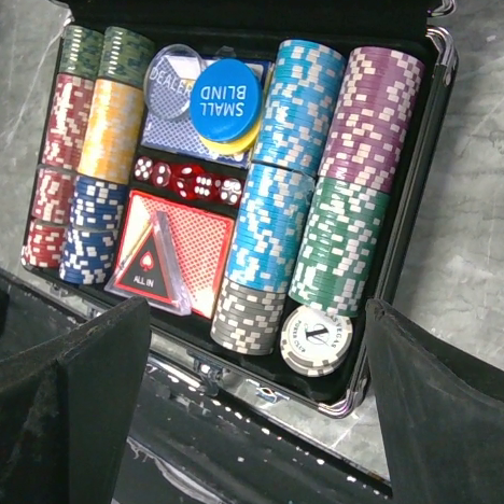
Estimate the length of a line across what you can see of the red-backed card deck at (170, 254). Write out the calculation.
True size ~ 6.5 cm
Endpoints: (159, 302), (183, 206)
Size in pixels = sqrt((183 - 159)**2 + (302 - 206)**2) = 99 px
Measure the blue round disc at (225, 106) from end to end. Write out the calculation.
True size ~ 5.0 cm
Endpoints: (225, 59), (225, 142)
Size in pixels = 142 - 59 = 83 px
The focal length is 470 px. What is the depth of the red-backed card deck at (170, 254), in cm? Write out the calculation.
Depth = focal length * true size / size in pixels = 470 * 6.5 / 99 = 30.9 cm
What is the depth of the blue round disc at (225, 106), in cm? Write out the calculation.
Depth = focal length * true size / size in pixels = 470 * 5.0 / 83 = 28.3 cm
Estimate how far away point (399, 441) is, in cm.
10.6
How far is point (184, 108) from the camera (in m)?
0.305
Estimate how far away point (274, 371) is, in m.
0.262
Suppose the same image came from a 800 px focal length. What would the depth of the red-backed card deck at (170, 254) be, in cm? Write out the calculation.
Depth = focal length * true size / size in pixels = 800 * 6.5 / 99 = 52.5 cm
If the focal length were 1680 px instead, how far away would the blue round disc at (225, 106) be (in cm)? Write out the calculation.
Depth = focal length * true size / size in pixels = 1680 * 5.0 / 83 = 101.2 cm
